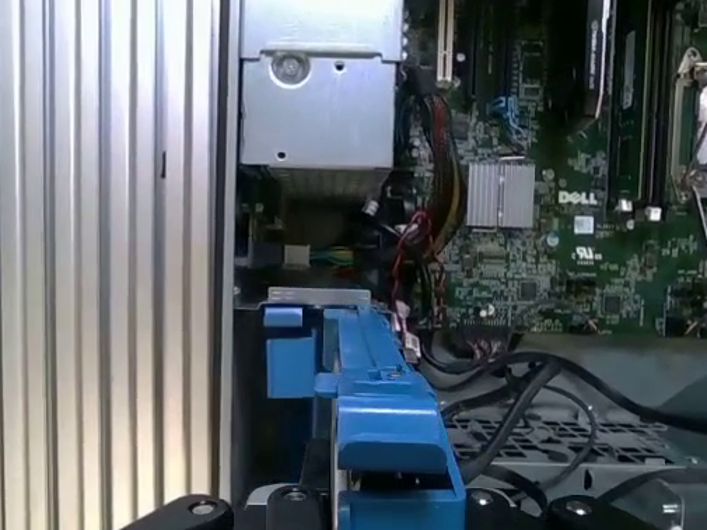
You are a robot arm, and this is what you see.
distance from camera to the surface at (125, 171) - 0.39 meters
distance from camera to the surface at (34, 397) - 0.38 meters
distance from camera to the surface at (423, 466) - 0.10 meters
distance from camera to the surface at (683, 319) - 0.39 meters
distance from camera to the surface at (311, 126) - 0.23 meters
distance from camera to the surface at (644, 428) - 0.37 meters
